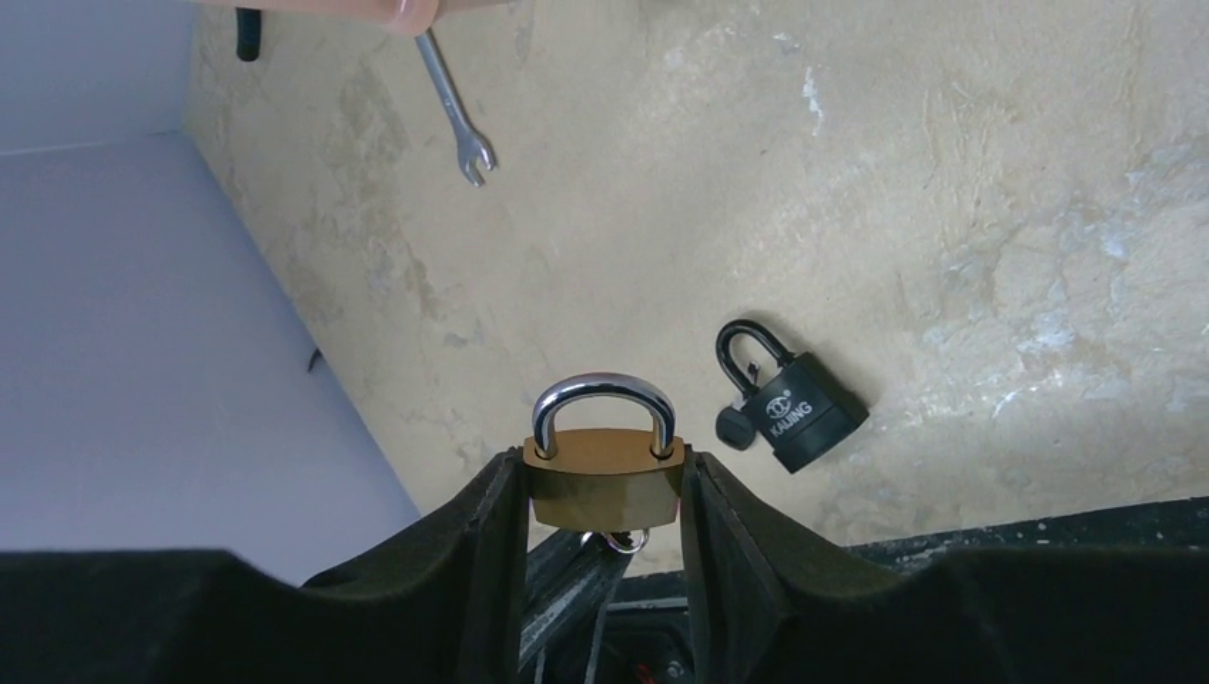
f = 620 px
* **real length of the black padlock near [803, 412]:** 85 mm.
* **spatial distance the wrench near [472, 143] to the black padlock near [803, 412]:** 292 mm.
